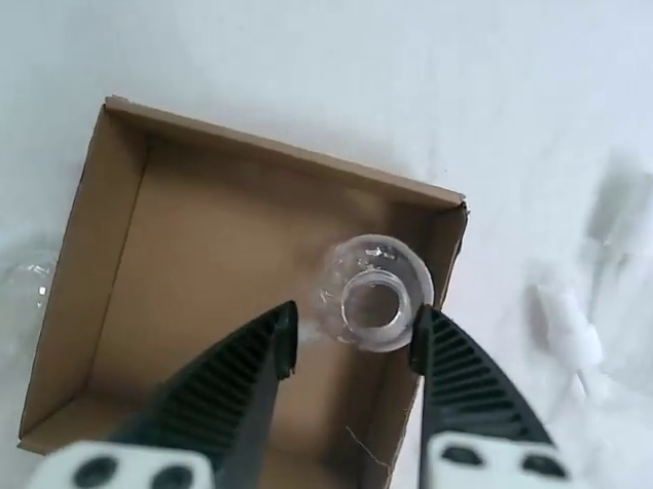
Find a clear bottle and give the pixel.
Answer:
(373, 296)

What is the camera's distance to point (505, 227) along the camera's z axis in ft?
0.783

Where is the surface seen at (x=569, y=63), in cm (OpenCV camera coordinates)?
(12.3, -9.2, 23.3)

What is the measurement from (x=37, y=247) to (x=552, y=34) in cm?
29.0

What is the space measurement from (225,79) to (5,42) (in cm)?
12.0

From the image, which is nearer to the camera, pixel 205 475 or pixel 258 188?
pixel 205 475

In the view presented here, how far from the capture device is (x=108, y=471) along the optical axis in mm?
71

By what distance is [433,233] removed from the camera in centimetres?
23.5

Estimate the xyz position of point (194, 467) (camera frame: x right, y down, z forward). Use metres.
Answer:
(-0.020, 0.034, 0.072)

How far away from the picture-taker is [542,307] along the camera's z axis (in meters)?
0.240

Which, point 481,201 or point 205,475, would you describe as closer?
point 205,475

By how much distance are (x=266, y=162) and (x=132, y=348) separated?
123 mm

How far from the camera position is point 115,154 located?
0.728 ft

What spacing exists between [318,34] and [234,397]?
201mm

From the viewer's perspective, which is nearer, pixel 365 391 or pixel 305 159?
pixel 305 159

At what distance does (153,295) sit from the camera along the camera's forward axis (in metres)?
0.249

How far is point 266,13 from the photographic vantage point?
0.240 meters

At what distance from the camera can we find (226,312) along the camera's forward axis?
0.248 meters
